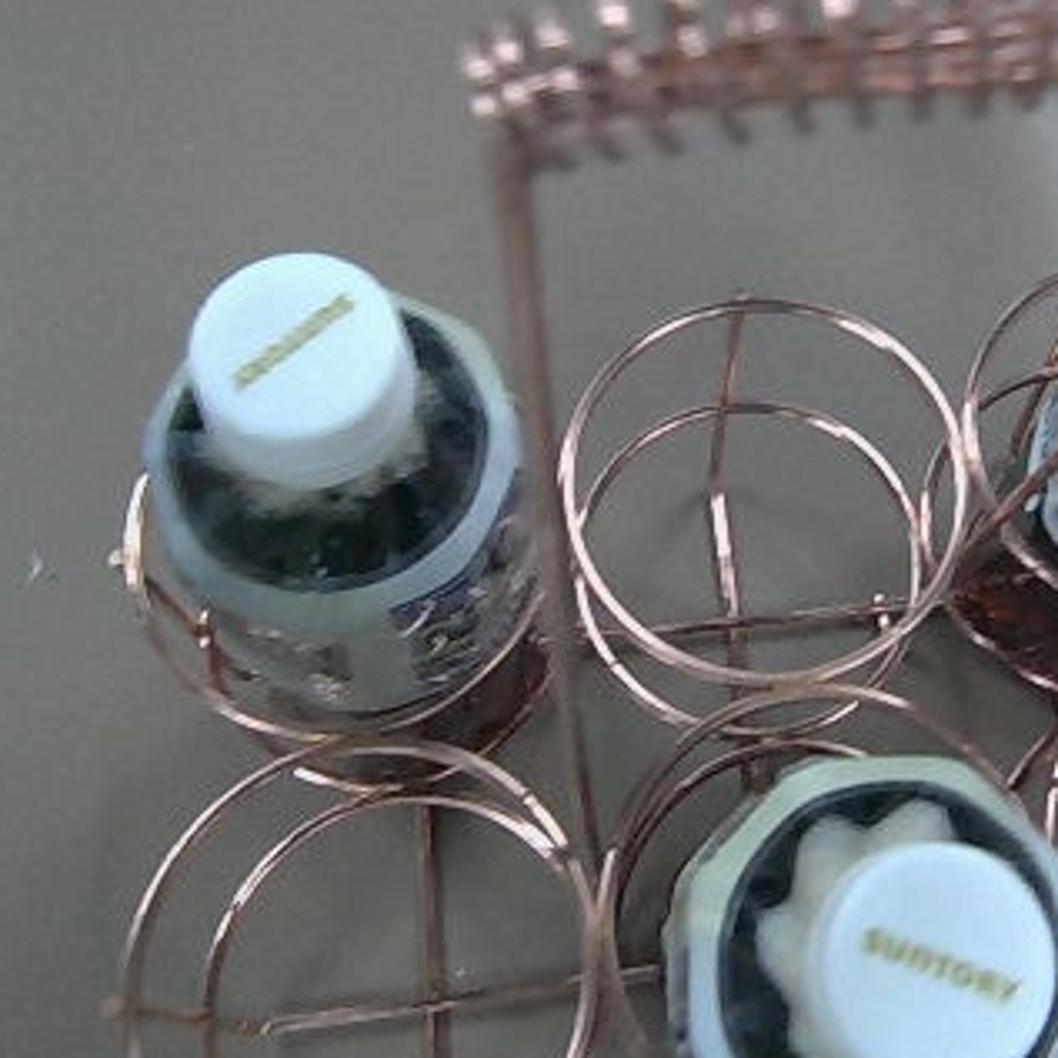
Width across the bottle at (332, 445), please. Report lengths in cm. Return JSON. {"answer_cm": 5.9}
